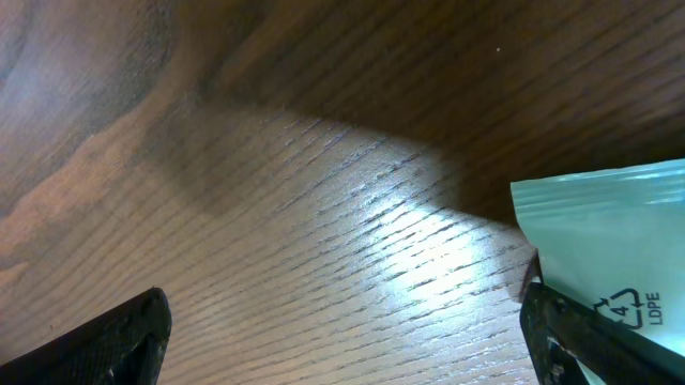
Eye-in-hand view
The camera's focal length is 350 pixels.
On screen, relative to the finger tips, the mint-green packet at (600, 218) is higher.
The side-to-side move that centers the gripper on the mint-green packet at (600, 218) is 6 cm right.
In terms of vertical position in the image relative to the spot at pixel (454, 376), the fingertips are further up.
